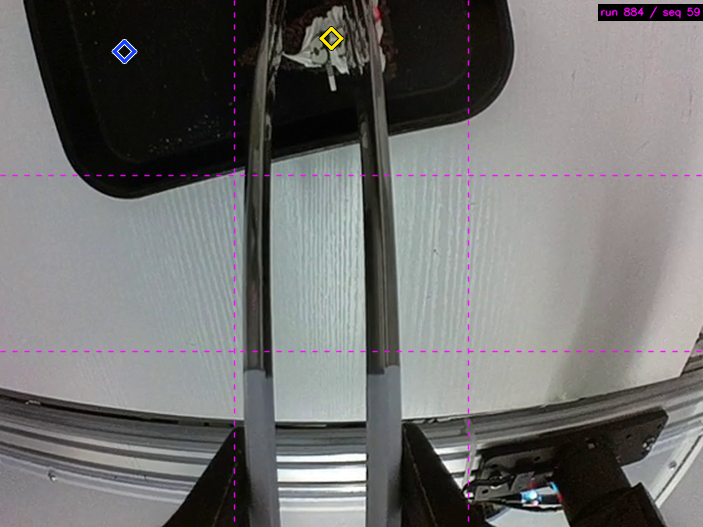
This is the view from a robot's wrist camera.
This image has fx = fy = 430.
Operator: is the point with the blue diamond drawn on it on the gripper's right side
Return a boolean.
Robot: false
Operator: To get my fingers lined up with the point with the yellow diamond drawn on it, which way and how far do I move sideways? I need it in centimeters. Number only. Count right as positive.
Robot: 0.4
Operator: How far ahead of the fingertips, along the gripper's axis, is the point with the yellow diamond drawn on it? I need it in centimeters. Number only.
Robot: 13.6
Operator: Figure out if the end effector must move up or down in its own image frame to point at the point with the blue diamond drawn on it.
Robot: up
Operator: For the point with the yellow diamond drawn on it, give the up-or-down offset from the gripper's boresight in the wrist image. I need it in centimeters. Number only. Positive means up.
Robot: 8.3
